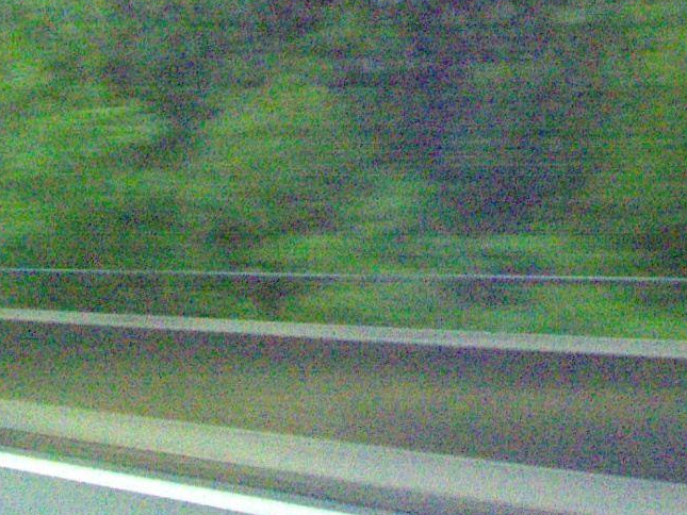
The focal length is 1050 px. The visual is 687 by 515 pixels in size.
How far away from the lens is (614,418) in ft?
19.5

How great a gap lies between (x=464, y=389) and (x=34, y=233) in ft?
43.9

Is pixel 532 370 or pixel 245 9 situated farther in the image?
pixel 245 9

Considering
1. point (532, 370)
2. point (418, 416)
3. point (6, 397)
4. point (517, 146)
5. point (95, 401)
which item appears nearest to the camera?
point (532, 370)

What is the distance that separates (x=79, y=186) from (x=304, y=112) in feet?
13.4

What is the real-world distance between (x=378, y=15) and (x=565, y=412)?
60.7 ft

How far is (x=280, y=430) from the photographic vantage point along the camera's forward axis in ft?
25.0

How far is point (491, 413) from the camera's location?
649cm

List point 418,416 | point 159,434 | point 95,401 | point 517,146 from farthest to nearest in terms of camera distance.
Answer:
point 517,146 > point 95,401 > point 159,434 > point 418,416

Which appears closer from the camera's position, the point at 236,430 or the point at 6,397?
the point at 236,430

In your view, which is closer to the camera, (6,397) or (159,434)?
(159,434)

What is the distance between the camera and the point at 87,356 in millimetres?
8959

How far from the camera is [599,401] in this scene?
600cm

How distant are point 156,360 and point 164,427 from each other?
59 centimetres

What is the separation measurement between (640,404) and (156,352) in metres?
4.05

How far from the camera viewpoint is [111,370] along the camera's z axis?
877 centimetres

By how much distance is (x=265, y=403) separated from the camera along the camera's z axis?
25.3ft

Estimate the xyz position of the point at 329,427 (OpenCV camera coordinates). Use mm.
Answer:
(-73, 1131, 7329)

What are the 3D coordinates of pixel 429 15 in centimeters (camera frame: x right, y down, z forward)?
(222, -587, 2606)

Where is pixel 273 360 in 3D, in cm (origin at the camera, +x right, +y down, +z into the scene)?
(-48, 70, 764)

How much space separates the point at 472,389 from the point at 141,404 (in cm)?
316

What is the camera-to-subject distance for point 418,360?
268 inches

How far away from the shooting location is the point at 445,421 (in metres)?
6.67
